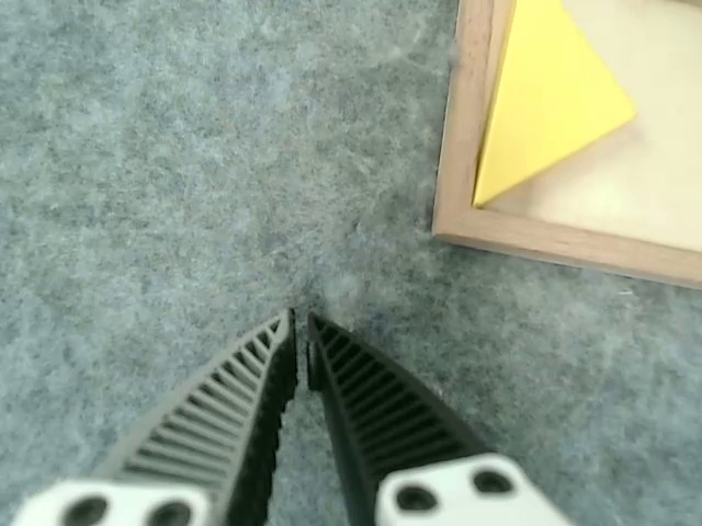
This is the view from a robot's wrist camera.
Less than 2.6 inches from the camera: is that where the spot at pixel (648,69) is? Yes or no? No.
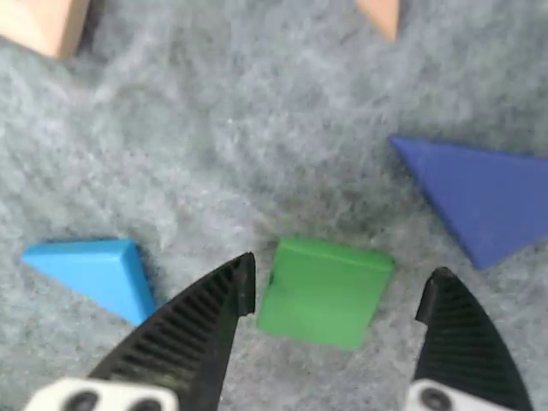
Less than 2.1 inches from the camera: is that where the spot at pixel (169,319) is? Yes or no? No.
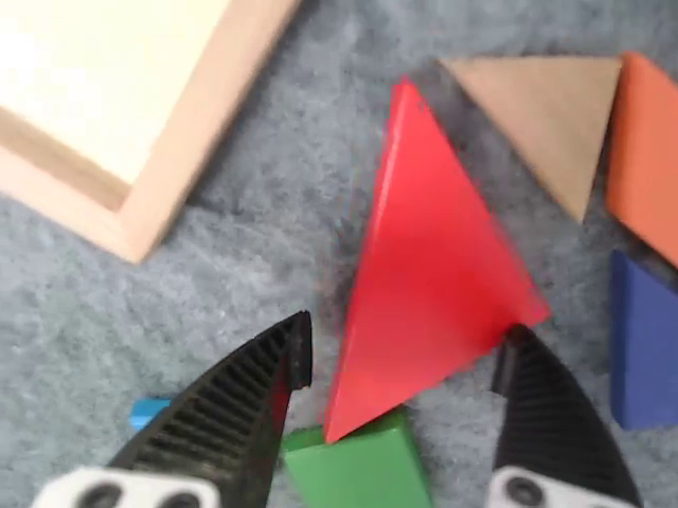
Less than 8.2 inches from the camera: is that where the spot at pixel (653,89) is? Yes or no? Yes.
